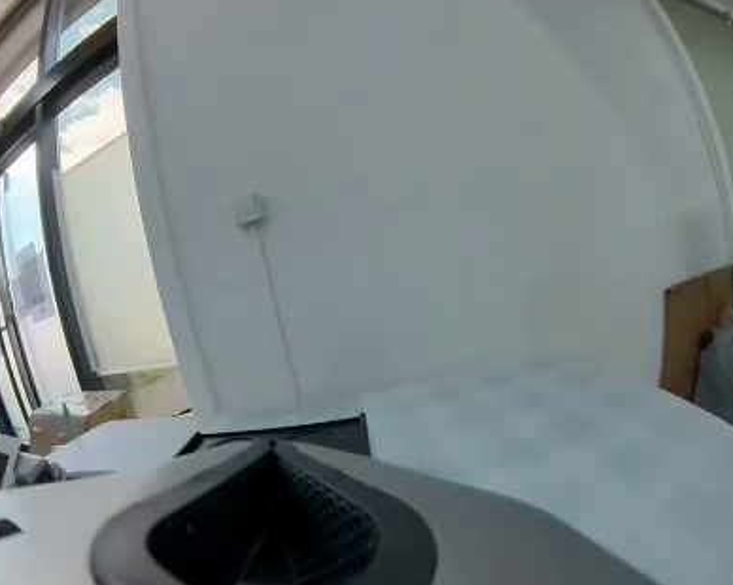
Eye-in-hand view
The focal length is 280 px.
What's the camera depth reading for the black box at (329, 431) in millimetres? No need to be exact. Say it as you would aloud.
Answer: Three hundred twenty-six millimetres.
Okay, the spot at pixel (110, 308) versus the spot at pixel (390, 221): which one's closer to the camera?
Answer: The spot at pixel (390, 221).
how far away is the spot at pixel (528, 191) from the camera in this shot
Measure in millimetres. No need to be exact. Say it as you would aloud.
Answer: Eight hundred three millimetres.
